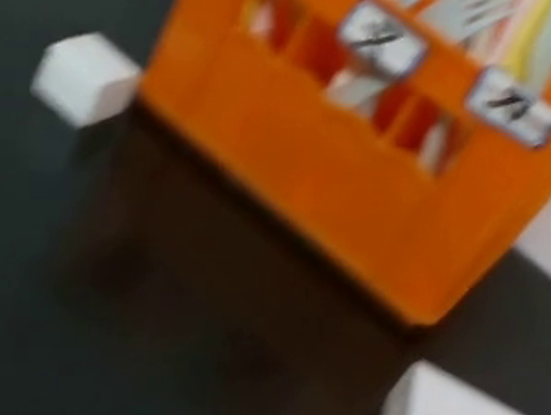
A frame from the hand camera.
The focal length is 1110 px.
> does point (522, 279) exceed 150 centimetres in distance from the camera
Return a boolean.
false
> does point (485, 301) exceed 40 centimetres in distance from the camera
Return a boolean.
true
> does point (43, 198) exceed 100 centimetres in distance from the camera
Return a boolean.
false
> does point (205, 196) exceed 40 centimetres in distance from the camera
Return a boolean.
true
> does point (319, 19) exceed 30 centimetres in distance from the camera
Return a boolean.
true
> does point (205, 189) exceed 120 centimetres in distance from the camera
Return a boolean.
false
